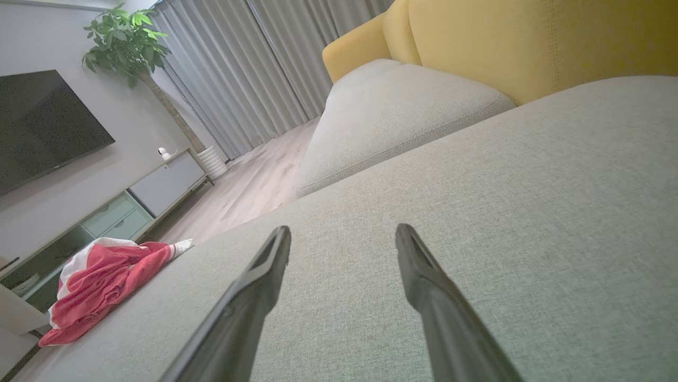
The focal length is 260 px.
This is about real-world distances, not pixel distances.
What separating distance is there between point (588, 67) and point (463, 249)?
48.2 cm

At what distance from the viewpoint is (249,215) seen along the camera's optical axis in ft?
5.498

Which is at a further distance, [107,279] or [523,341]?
[107,279]

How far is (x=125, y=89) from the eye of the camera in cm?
272.0

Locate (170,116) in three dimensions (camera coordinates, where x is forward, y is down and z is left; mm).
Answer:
(3180, -1183, 2096)

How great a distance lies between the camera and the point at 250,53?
10.873ft

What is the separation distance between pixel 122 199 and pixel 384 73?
2141 millimetres

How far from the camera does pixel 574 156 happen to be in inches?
9.25

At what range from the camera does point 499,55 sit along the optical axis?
1.838ft

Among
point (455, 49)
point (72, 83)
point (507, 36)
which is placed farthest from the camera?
point (72, 83)

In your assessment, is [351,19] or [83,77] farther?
[351,19]

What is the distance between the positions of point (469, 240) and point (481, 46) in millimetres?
651

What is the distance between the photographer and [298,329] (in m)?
0.221

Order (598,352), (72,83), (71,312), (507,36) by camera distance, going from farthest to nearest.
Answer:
(72,83) > (507,36) > (71,312) > (598,352)

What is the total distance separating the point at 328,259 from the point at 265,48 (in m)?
3.805

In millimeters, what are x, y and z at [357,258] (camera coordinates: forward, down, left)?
(253, 44, -18)

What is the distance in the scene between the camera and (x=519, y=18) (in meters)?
0.458

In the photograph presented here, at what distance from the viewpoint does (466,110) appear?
0.549 meters

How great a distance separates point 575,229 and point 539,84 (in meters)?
0.458

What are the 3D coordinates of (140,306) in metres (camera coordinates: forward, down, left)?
(0.405, 0.150, 0.317)

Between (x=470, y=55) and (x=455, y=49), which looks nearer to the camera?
(x=470, y=55)

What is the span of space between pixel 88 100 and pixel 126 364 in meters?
3.158

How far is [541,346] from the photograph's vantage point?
140 millimetres
